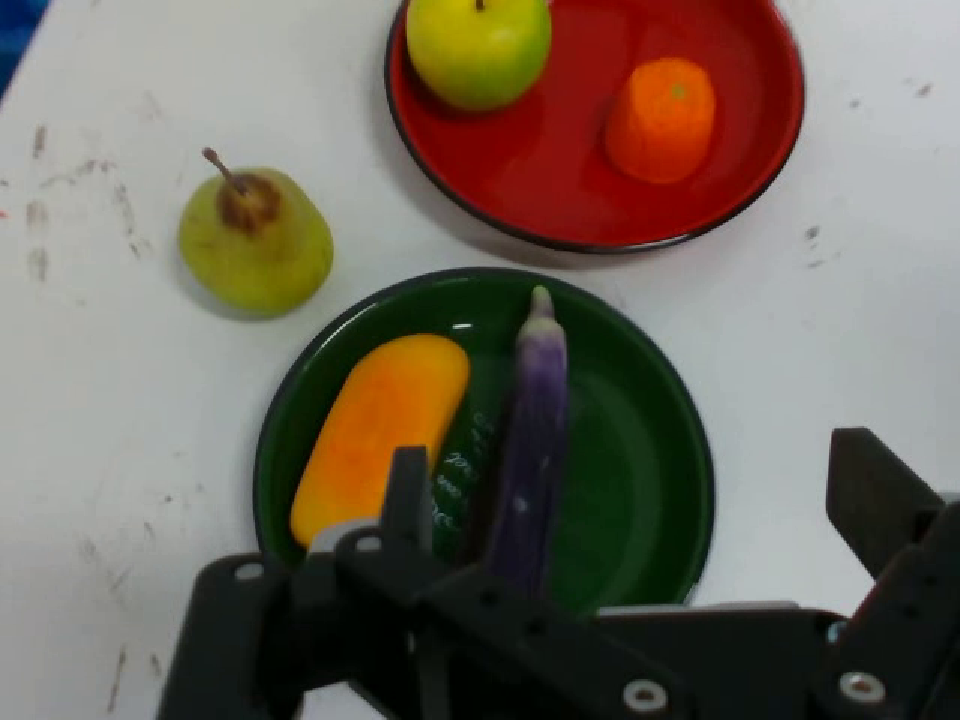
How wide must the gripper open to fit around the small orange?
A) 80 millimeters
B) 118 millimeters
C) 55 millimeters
C) 55 millimeters
